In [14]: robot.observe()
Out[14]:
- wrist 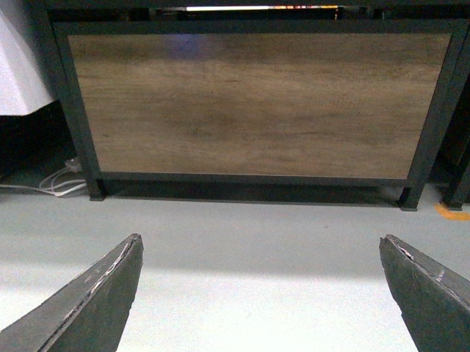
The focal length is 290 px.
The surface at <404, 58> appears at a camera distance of 70 centimeters.
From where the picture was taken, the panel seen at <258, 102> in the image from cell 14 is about 78 centimeters away.
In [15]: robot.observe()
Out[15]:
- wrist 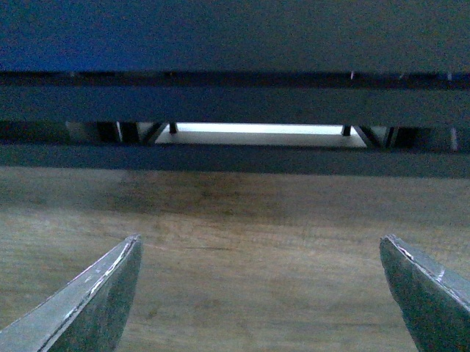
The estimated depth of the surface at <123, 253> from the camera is 9 centimeters.
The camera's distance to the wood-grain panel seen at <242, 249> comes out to 29 centimeters.
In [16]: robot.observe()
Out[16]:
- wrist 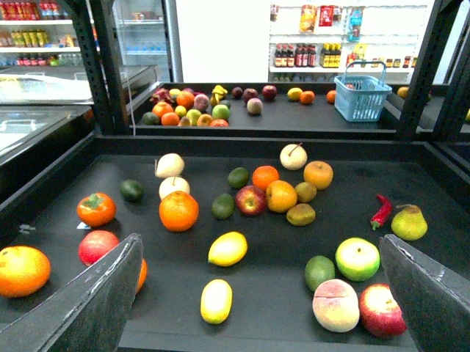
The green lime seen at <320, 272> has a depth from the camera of 56 centimeters.
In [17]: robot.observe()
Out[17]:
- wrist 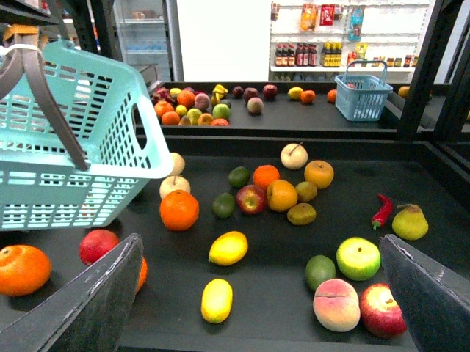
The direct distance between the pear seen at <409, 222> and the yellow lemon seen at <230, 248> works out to 41 centimeters.
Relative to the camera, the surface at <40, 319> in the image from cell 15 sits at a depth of 6 centimeters.
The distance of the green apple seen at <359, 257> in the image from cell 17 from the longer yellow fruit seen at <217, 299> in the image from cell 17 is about 28 centimeters.
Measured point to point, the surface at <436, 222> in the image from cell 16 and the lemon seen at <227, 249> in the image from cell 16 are 55 centimeters apart.
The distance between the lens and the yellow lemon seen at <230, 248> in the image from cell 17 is 61 centimeters.
